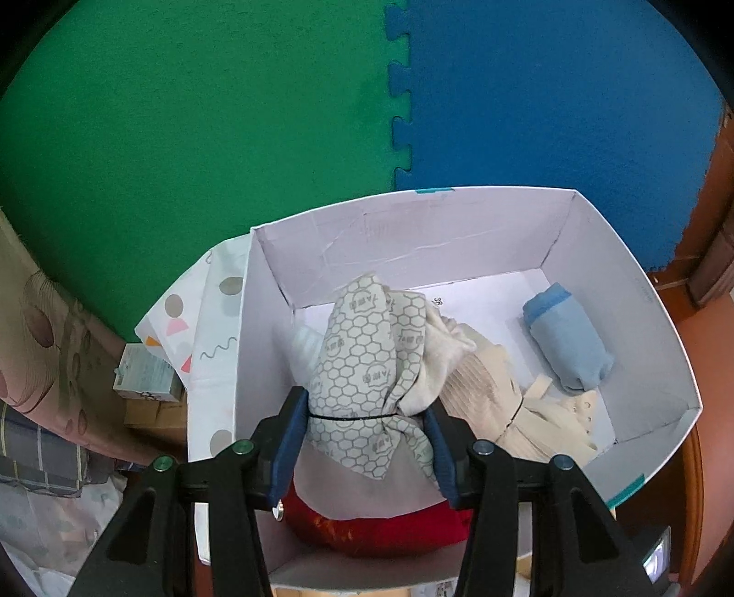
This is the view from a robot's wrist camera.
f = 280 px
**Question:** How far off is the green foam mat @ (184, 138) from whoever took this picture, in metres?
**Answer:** 0.24 m

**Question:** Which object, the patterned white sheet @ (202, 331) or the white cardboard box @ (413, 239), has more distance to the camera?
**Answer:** the patterned white sheet

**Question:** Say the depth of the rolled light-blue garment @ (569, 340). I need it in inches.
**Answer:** 7 in

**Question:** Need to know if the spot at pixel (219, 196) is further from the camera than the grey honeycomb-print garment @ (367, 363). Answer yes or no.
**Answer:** yes

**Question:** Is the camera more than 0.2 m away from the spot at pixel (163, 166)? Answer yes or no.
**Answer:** yes

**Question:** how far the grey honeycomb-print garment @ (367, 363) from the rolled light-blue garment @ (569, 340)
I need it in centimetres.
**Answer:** 19 cm

